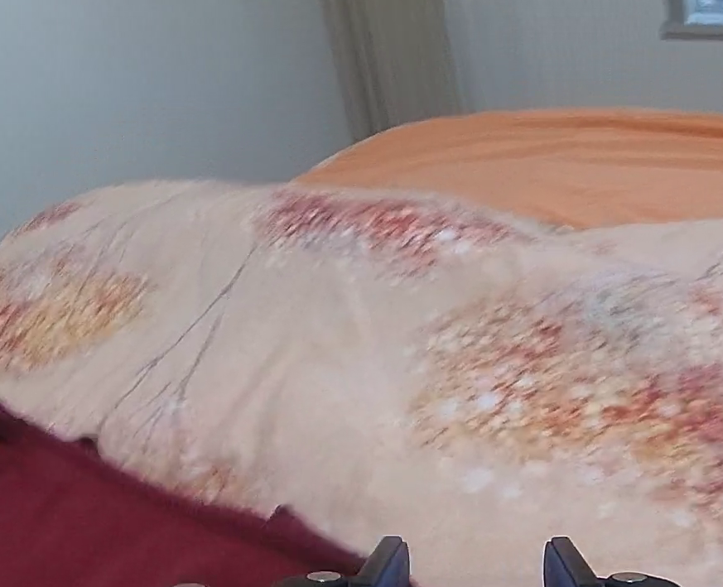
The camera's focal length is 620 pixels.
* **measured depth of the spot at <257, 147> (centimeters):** 225.4
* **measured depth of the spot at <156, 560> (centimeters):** 25.0
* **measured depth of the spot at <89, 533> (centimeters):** 27.7
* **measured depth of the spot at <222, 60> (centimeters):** 207.9
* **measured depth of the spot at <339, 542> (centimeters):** 21.9
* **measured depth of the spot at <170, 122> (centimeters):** 191.8
